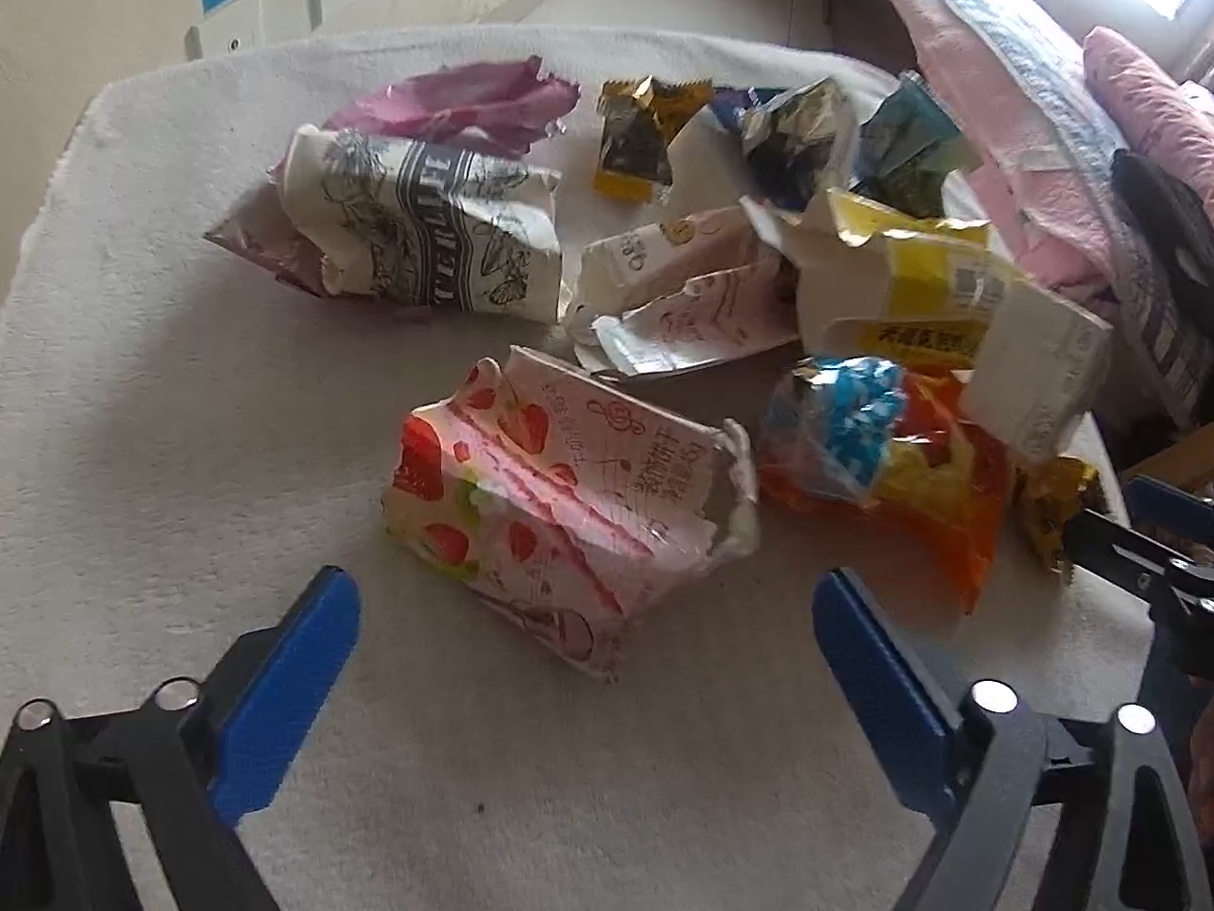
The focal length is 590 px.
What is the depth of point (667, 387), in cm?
19.6
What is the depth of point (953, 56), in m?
0.571
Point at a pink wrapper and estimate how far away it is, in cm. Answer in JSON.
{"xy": [543, 489], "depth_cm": 13.9}
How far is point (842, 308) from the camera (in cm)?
16.9
